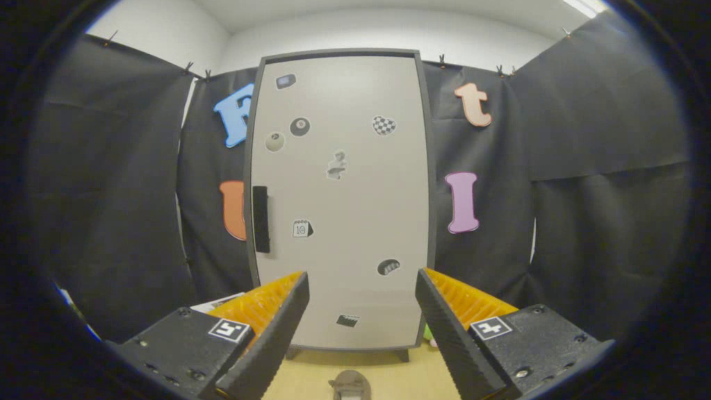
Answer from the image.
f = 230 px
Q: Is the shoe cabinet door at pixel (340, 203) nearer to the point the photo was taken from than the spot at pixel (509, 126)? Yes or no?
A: yes
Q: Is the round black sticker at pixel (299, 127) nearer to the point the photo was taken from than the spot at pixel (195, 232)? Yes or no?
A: yes
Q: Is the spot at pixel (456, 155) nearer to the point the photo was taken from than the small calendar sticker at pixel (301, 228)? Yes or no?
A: no
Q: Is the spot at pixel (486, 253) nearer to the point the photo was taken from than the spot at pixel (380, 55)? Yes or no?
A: no
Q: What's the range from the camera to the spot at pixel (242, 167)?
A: The camera is 0.939 m from the spot at pixel (242, 167).
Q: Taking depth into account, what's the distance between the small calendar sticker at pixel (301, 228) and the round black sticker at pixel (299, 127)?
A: Somewhere around 0.234 m.
